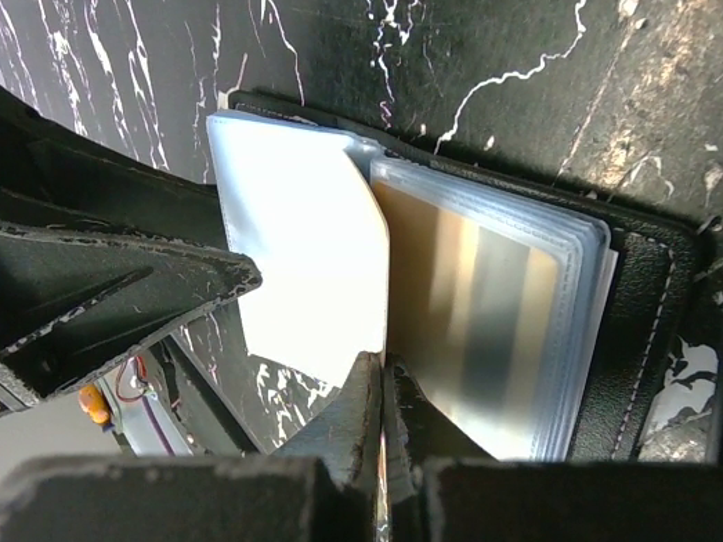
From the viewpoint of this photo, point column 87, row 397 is 85.3 cm away.
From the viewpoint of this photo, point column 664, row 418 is 10.5 cm away.
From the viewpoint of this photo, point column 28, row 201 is 16.0 cm away.
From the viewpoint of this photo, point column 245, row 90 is 19.4 cm away.
